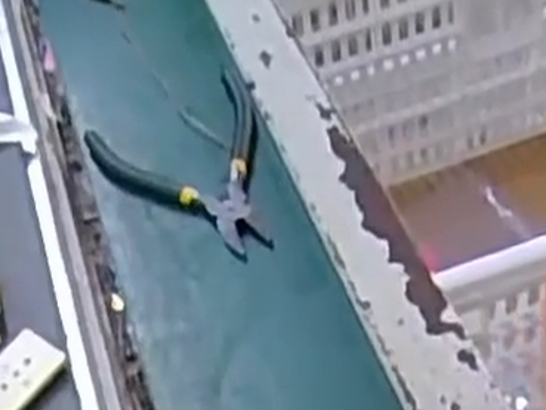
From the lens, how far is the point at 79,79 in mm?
627

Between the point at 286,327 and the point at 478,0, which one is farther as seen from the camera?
the point at 478,0

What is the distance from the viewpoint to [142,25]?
2.214 ft

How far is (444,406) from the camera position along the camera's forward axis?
468 mm

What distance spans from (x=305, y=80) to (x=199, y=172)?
0.087 m

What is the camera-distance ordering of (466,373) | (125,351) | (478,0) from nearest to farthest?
(466,373) → (125,351) → (478,0)

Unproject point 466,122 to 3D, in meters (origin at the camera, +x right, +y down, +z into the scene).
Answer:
(0.192, -0.083, 1.115)

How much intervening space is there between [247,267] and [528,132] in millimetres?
688

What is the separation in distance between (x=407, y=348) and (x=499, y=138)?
0.689m

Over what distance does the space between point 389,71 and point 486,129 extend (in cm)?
15.0

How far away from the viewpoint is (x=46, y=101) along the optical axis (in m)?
0.631

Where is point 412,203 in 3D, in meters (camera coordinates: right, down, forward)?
(0.139, -0.002, 1.124)

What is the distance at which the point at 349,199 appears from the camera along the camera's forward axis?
1.812ft

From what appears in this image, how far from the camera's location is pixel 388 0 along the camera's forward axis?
98.5 centimetres

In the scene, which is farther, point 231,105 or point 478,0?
point 478,0

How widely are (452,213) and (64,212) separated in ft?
2.120

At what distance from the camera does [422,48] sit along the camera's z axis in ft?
3.428

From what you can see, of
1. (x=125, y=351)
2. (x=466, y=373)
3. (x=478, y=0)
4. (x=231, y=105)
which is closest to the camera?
(x=466, y=373)

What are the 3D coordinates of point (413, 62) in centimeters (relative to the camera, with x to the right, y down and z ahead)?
(13.2, -13.4, 105.1)

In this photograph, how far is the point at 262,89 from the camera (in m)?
0.613

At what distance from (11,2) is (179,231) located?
0.756ft

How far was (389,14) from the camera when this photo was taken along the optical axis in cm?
99.5

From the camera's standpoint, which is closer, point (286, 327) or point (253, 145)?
point (286, 327)
